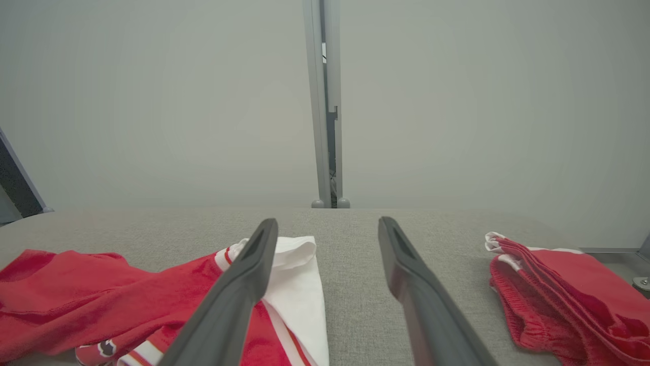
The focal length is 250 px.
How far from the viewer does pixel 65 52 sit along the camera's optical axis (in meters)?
0.609

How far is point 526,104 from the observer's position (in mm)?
581

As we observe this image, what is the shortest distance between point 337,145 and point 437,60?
302mm

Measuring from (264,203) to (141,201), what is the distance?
407 millimetres

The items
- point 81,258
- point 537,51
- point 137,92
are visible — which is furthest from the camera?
point 137,92

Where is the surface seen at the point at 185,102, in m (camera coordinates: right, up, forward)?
(-0.365, 0.265, 0.653)

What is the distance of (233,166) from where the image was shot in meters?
0.728

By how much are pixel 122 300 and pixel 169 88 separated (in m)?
0.628

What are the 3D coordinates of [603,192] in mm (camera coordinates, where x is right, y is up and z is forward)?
(764, 31, 656)

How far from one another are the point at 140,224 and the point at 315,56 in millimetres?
507

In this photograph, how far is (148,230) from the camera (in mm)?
403

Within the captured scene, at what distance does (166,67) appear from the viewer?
0.615 metres

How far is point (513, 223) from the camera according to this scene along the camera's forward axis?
1.285 ft

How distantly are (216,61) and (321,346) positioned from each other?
66.9 centimetres

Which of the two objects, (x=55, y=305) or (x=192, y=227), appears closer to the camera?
(x=55, y=305)

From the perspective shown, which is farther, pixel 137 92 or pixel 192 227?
pixel 137 92

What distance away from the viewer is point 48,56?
2.012 ft

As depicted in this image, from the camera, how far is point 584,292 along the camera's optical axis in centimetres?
17.9

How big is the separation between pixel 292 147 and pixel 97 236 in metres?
0.454

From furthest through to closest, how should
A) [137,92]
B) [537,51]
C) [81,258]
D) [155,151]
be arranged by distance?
[155,151], [137,92], [537,51], [81,258]

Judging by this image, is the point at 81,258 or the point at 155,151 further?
the point at 155,151

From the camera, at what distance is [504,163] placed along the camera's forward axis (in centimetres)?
65.3

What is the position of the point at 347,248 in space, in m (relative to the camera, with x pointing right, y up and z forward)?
(0.029, -0.060, 0.334)
